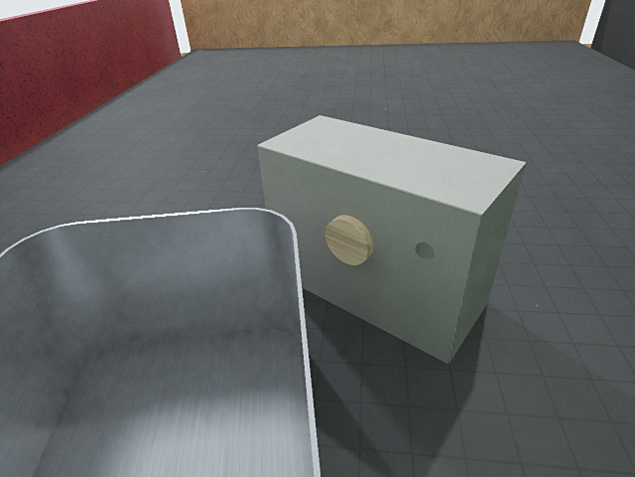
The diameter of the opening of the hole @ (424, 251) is 1 centimetre.
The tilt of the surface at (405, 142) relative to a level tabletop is 0 degrees.
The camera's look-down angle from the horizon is 36 degrees.
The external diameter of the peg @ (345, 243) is 3 centimetres.
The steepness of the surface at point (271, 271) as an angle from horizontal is 90 degrees.
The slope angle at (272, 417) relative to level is 0 degrees.
